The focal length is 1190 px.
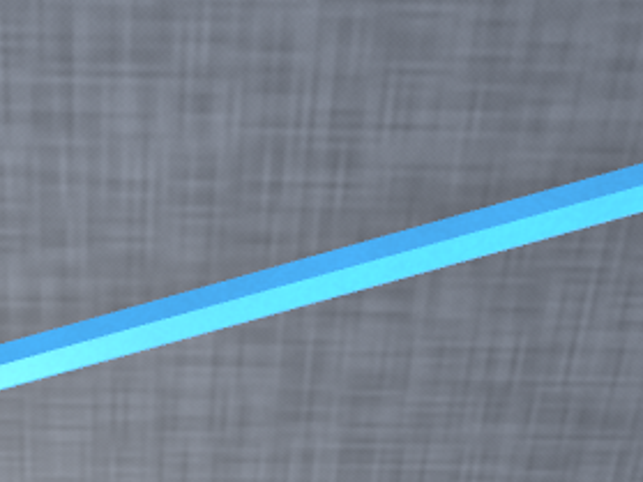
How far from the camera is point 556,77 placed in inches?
6.58

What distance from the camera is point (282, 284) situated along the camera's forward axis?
16.5cm

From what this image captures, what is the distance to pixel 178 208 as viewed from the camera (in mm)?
165

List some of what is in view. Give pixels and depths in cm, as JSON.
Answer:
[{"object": "pencil", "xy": [388, 259], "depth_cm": 16.6}]

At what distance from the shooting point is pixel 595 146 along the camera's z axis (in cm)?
17.2

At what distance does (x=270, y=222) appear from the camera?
0.551 feet
